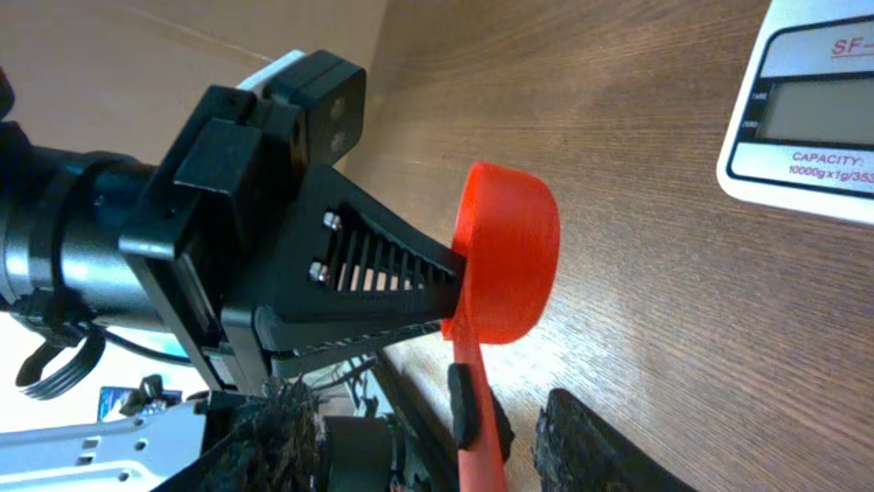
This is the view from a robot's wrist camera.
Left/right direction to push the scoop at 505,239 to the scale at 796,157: right.
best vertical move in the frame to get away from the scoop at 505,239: down
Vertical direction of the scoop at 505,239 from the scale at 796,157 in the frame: down
